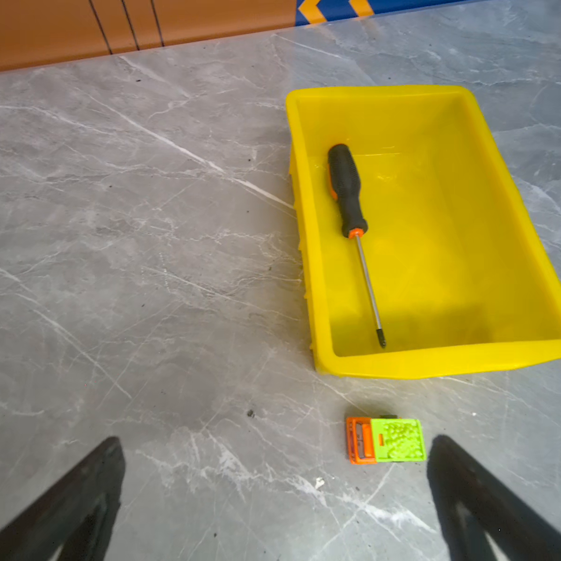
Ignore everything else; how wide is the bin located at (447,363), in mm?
180
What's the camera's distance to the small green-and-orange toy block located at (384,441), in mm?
218
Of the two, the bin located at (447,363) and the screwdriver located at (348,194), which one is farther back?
screwdriver
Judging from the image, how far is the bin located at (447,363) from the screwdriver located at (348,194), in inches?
6.7
